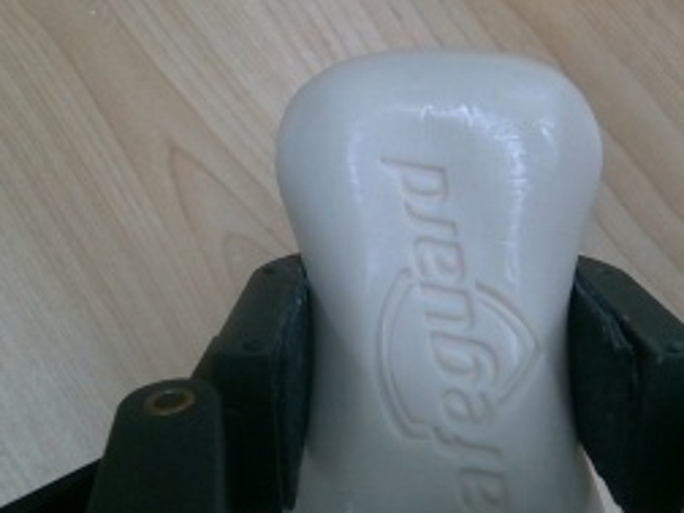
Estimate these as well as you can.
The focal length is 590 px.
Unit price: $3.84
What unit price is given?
$3.84
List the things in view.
soap bar, gripper jaws, wooden surface
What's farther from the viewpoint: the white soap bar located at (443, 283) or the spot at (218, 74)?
spot at (218, 74)
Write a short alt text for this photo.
A black gripper holds a pale bar with raised lettering above a light wood-grain surface.
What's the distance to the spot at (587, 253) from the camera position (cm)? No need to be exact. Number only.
17
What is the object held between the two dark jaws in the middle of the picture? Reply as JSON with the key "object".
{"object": "white bar of soap"}
